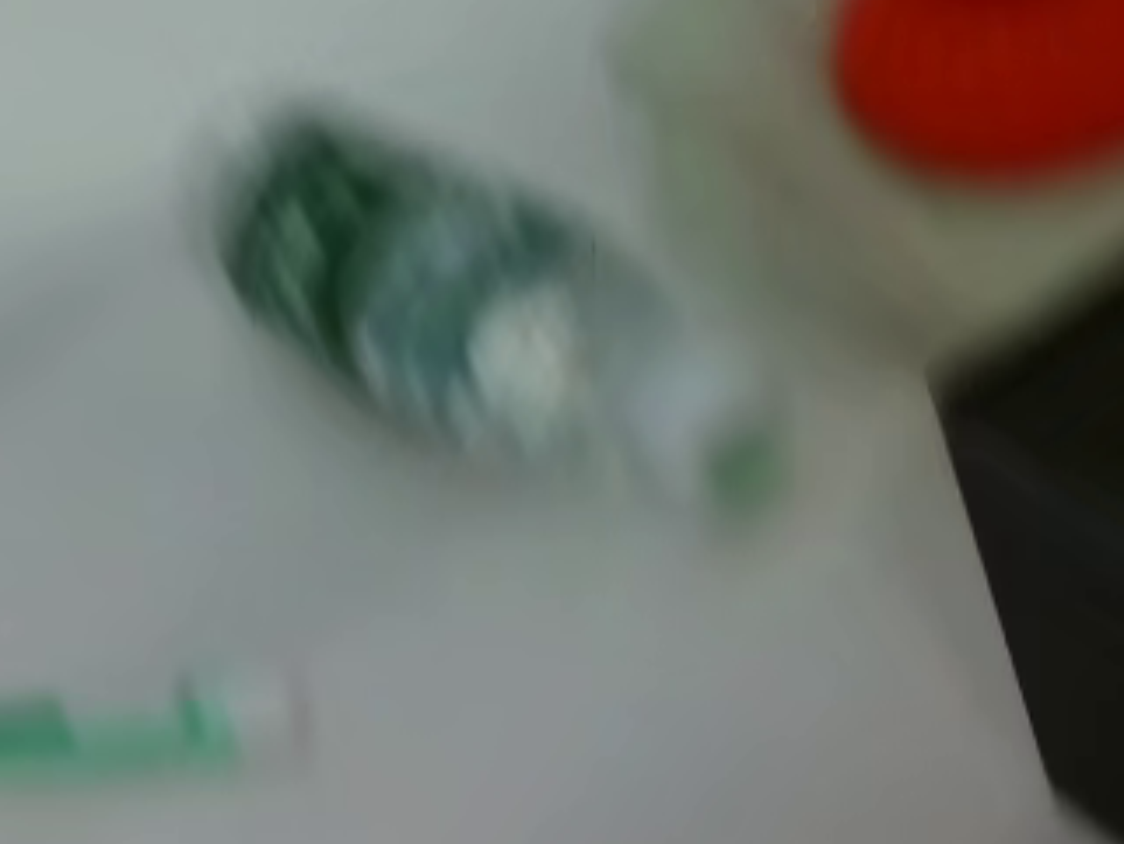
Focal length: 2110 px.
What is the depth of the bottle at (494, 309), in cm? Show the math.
True size ~ 5.6 cm
Opposite edges: (440, 436), (539, 204)
Apparent size = sqrt((539 - 440)**2 + (436 - 204)**2) = 252 px
Distance from the camera = focal length * true size / apparent size = 2110 * 5.6 / 252 = 46.9 cm
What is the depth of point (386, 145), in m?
0.505
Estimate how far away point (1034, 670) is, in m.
0.340
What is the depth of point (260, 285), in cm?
50.4
